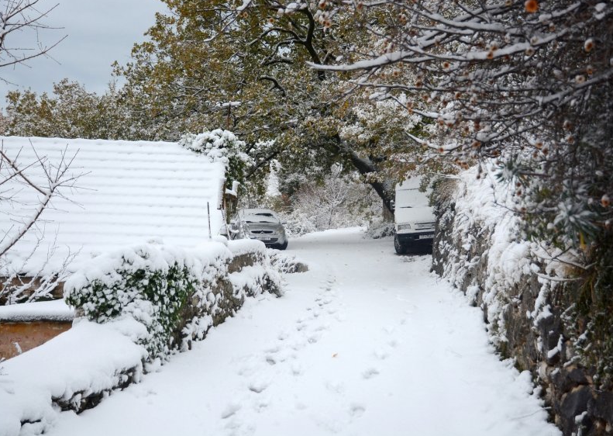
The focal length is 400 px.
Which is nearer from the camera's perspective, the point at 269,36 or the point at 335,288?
the point at 335,288

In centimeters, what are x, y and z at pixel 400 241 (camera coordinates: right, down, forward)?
(308, 78, 1330)

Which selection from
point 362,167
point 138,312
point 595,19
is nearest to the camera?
point 595,19

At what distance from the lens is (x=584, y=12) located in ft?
6.58

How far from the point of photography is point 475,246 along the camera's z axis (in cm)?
690

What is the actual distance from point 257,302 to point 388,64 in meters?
6.13

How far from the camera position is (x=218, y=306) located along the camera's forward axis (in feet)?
20.9

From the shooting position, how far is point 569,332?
3.24m

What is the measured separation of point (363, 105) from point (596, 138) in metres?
7.35

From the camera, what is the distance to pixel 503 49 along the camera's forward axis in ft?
6.90

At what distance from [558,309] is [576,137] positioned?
1.90 metres

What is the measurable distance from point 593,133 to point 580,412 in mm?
2133

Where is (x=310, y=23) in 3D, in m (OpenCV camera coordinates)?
(0.12, -6.04, 12.57)

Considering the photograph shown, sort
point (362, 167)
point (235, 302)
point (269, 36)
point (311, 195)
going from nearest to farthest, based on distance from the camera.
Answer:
point (235, 302) < point (269, 36) < point (362, 167) < point (311, 195)

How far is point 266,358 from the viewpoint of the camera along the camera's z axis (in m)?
5.44

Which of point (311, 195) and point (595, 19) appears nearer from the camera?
point (595, 19)

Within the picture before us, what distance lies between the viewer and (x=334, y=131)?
39.8ft

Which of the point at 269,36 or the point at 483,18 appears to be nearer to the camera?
the point at 483,18

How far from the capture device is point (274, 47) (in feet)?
46.4

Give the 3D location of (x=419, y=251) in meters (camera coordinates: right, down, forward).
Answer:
(3.92, 1.17, 14.04)

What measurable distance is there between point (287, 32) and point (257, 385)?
11.4 m

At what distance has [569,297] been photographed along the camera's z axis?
329cm

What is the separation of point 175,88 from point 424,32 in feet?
40.1
